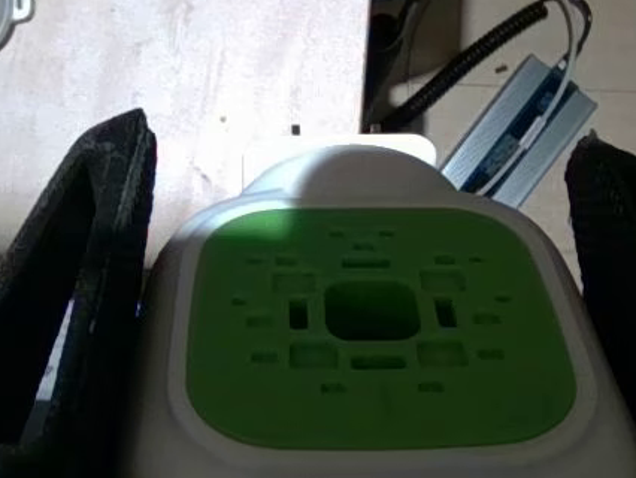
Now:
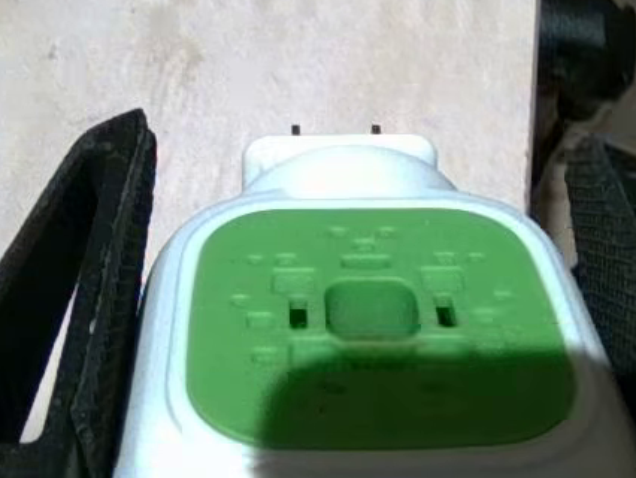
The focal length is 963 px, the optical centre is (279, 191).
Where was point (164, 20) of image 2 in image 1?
out of view
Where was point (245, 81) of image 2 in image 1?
[217, 22]
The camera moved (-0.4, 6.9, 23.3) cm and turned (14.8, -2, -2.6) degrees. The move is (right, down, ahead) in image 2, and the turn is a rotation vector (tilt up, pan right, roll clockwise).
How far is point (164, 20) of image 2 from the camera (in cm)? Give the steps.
Same point in image 1: out of view, so can't triangulate
Depth by eye ≈ 26.1 cm
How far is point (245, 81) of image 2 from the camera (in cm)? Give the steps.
Same point in image 1: (217, 22)
Lens distortion: small
Without the rotation = (217, 22) rotated by (-14.8, 2, 2.6) degrees = (253, 271)
Disparity in y = 271 - 81 = 190 px
Pixels from centre = 271 - 191 = 80 px
Depth = (focal length * move down - pixels from centre * move ahead) / disparity = (963 * 6.9 - 80 * 23.3) / 190 = (6644.7 - 1864) / 190 = 4780.7 / 190 = 25.2 cm
